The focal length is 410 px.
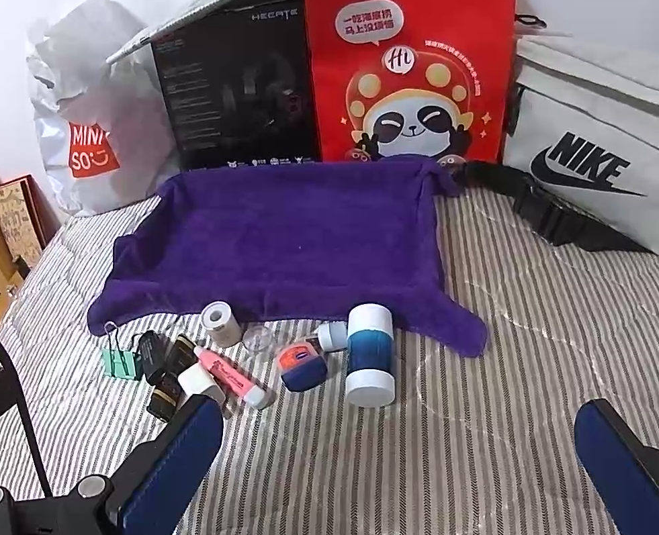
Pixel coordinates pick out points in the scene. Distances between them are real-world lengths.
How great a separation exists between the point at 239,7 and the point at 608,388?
55.0cm

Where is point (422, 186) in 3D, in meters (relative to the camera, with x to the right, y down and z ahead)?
(0.101, -0.089, 0.439)

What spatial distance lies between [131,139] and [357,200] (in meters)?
0.320

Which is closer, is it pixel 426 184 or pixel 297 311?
pixel 297 311

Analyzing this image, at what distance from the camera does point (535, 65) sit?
15.08 inches

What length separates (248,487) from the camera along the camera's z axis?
26.3 cm

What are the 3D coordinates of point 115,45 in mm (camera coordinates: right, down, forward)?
(-314, -306, 464)

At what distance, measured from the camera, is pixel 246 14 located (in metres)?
0.416

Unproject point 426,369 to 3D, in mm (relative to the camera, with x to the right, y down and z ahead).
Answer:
(76, 81, 314)

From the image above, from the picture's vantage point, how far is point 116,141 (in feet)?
1.561

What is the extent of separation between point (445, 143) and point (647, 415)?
0.379m

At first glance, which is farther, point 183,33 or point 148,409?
point 183,33

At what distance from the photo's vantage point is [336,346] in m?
0.330

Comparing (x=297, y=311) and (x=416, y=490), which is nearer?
(x=416, y=490)

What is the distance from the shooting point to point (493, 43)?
385 millimetres

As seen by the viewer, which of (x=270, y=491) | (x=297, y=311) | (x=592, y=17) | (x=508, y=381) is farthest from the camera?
(x=592, y=17)

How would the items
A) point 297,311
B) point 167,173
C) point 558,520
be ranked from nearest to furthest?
point 558,520, point 297,311, point 167,173

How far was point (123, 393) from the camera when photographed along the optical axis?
33.8 centimetres

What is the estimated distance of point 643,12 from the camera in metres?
0.376

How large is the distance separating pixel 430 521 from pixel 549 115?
0.423m

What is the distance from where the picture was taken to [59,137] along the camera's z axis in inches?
19.26

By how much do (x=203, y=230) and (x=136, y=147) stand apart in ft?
0.555

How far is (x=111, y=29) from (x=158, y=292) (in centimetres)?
42.5
